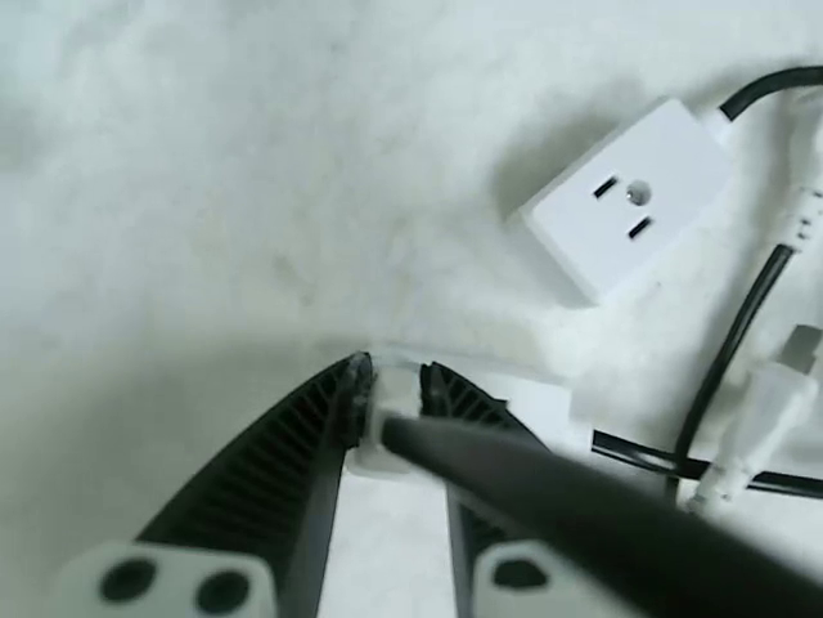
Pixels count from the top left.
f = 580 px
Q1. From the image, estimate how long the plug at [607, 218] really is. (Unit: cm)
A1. 4.9 cm

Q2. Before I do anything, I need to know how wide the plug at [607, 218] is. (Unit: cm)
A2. 2.9 cm

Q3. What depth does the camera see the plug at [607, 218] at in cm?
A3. 13.5 cm

